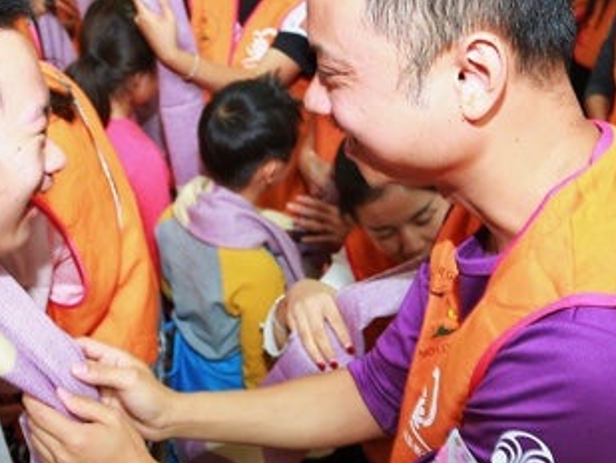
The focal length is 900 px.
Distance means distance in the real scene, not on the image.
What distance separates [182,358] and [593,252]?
169 cm

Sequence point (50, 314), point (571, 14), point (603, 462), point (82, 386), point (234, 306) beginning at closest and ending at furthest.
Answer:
point (603, 462)
point (571, 14)
point (82, 386)
point (50, 314)
point (234, 306)

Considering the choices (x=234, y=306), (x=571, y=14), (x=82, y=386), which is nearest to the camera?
(x=571, y=14)

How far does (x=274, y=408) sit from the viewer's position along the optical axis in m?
1.59

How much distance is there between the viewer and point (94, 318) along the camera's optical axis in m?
1.85

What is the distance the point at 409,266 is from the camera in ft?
6.41

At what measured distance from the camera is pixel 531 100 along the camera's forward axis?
112cm

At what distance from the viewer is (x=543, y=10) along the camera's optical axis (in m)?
1.09

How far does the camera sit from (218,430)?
1.55 m

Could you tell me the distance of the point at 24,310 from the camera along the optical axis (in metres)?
1.37

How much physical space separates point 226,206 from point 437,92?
131 cm

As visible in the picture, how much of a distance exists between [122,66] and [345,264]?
1059mm

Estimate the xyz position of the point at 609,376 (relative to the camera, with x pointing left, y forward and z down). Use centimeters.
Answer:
(-31, 96, 15)

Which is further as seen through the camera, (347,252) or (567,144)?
(347,252)

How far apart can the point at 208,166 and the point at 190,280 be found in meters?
0.31

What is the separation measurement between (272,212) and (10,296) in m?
1.30

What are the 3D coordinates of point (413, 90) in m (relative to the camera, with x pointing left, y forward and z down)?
(-0.12, 1.09, -0.17)

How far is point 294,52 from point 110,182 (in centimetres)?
116

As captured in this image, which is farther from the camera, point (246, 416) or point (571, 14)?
point (246, 416)

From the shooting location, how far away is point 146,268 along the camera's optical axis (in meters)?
1.95

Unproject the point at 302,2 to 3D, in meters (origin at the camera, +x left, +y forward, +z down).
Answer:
(0.02, 2.92, -0.73)

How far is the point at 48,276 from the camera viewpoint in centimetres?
174

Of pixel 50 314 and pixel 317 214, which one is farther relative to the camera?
pixel 317 214
